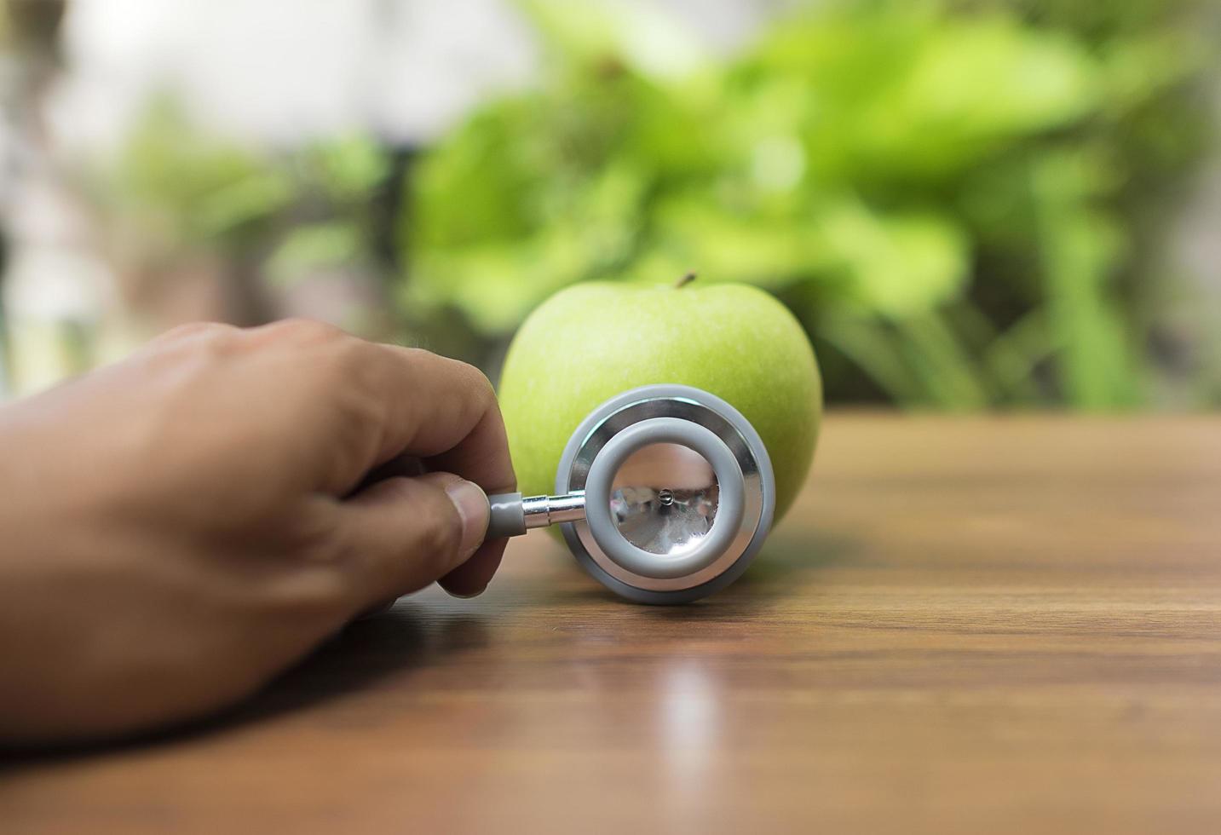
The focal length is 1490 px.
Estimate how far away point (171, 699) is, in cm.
25.5
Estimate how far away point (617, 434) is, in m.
0.314
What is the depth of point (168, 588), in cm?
25.2
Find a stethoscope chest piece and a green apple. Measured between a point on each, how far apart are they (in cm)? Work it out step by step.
Stethoscope chest piece: at (657, 494), depth ≈ 31.6 cm
Green apple: at (660, 350), depth ≈ 33.8 cm
Offset across the image ≈ 3.2 cm
Depth offset = 33.8 - 31.6 = 2.2 cm
Distance = √(offset across the image² + depth offset²) = √(3.2² + 2.2²) = 3.9 cm
